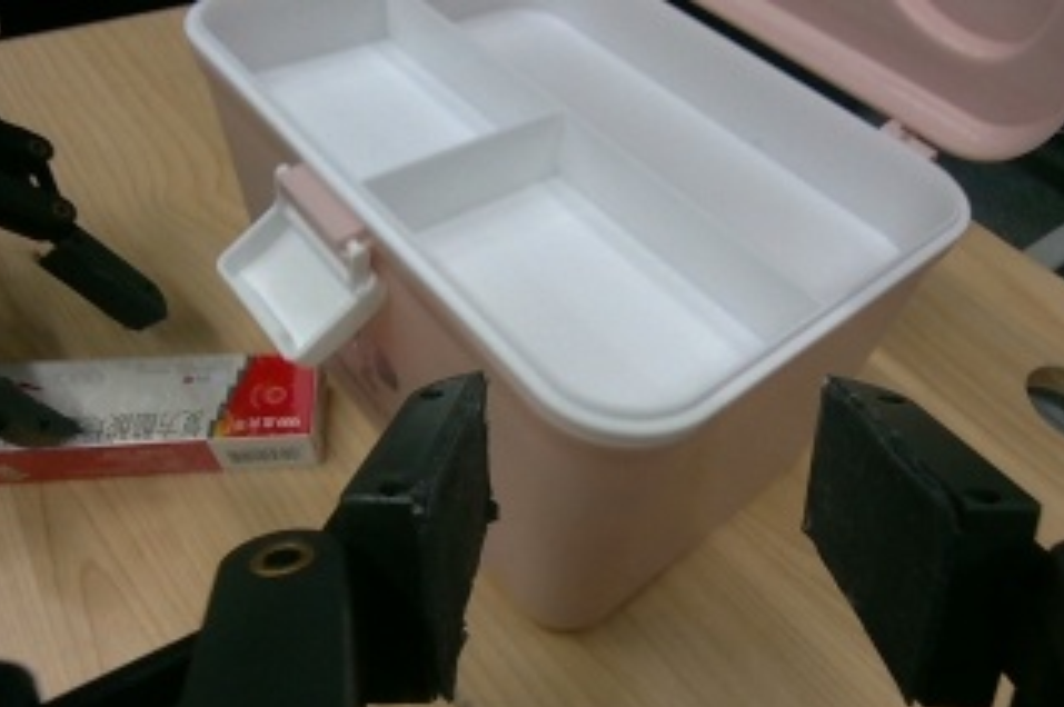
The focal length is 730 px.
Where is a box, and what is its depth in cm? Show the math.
Pixel: (195, 411)
Edge pixels: (94, 361), (101, 475)
Size in pixels = √((101 − 94)² + (475 − 361)²) = 114 px
Real size ≈ 4.3 cm
Distance from the camera = focal length × real size ÷ size in pixels = 730 × 4.3 ÷ 114 = 27.5 cm
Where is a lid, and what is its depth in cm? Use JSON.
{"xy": [975, 68], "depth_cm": 22.6}
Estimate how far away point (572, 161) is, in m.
0.233
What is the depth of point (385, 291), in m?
0.191
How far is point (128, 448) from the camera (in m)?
0.254
